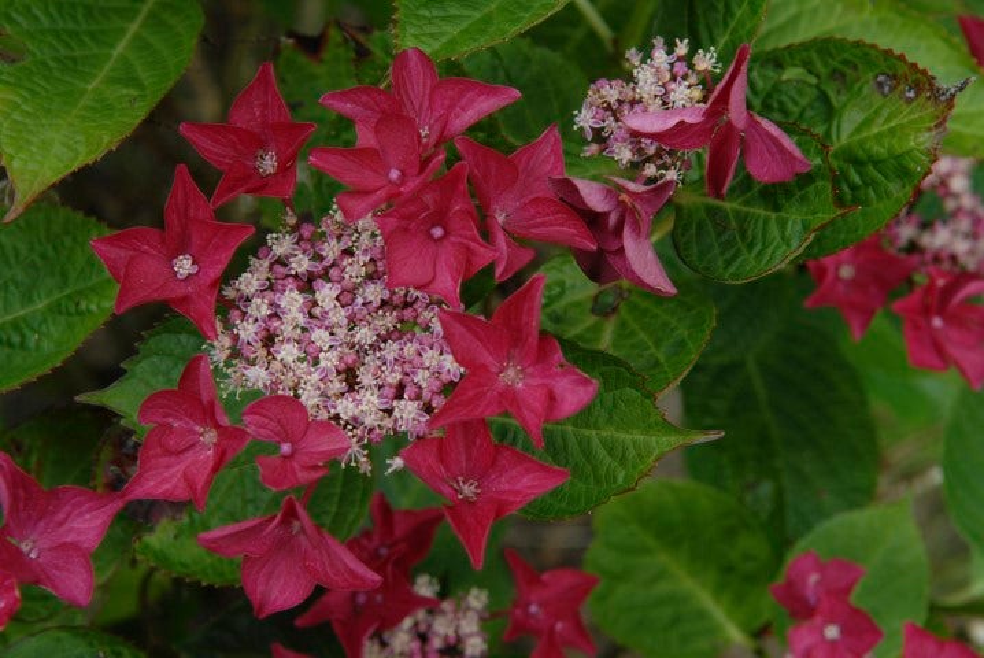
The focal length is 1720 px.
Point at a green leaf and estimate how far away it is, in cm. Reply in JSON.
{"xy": [781, 411], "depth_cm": 59.6}
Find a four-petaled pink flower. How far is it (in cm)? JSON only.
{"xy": [424, 99], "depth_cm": 39.4}
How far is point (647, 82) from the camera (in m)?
0.41
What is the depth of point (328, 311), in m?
0.40
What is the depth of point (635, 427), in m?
0.40
